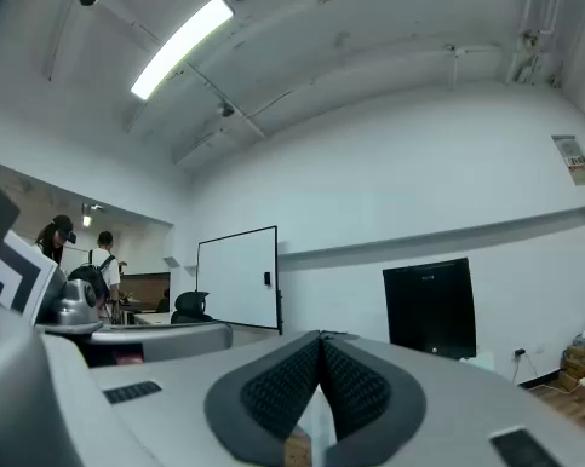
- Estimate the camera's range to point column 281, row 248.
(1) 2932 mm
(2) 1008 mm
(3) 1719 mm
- (3) 1719 mm
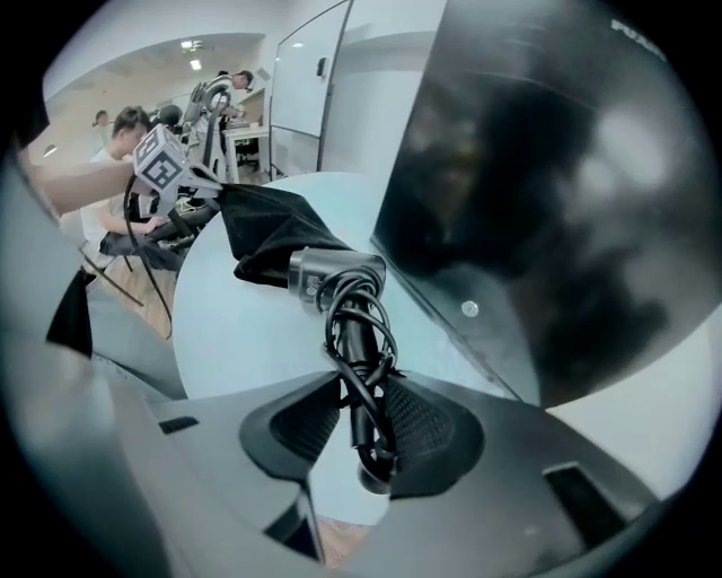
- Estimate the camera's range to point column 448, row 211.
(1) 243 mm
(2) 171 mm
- (2) 171 mm
